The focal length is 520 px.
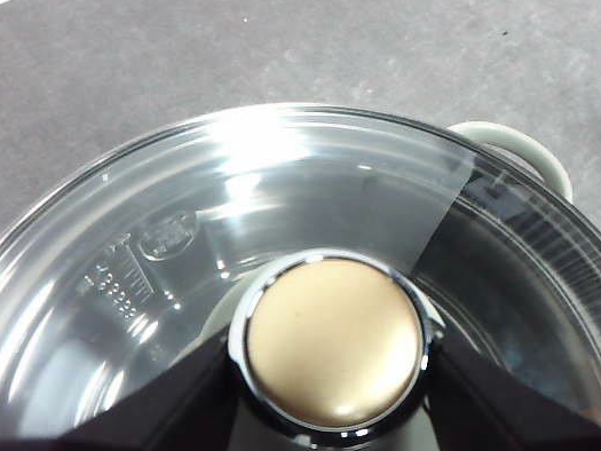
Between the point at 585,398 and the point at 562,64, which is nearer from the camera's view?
the point at 585,398

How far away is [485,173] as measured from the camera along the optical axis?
210 mm

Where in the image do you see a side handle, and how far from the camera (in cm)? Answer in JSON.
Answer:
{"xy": [518, 141], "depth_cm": 24.2}

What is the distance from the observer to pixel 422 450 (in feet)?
0.380

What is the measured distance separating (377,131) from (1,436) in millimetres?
173

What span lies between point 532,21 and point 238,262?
395 millimetres

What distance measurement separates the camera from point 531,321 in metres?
0.207

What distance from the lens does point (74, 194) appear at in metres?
0.202

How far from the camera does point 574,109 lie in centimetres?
41.2

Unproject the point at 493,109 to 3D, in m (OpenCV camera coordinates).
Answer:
(0.155, -0.093, 0.411)

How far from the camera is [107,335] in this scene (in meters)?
0.204

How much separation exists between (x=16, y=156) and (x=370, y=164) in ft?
0.940

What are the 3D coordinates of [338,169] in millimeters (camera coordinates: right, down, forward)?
(16, -24, 220)

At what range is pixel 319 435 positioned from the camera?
95 mm

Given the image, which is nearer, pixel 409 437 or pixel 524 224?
pixel 409 437

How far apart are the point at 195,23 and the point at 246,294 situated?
399mm

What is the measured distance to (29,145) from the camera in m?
0.391

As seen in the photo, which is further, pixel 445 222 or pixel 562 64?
pixel 562 64
